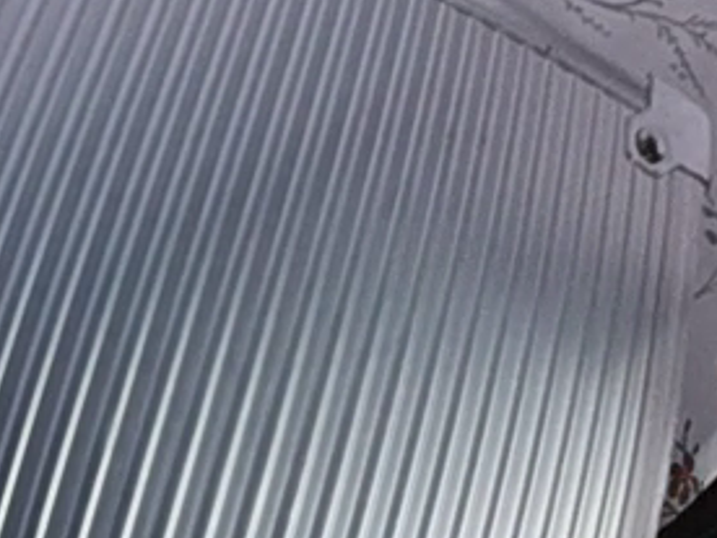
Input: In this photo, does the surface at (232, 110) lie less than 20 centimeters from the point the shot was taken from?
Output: yes
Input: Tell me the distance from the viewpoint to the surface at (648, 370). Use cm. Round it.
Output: 13 centimeters
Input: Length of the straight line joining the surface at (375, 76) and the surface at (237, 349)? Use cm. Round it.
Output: 4 centimeters
